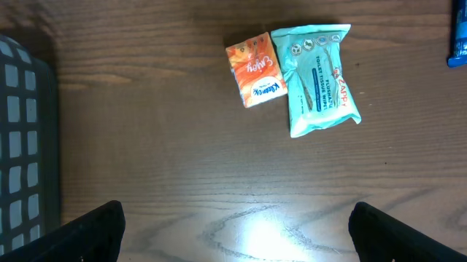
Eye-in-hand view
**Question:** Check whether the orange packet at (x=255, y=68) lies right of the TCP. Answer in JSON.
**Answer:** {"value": true}

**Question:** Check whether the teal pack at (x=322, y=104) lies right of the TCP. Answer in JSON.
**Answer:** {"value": true}

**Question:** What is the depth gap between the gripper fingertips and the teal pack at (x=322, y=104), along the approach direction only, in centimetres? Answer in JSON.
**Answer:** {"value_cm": 17.4}

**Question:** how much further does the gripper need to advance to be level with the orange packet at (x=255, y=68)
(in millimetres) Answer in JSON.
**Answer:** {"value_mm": 204}

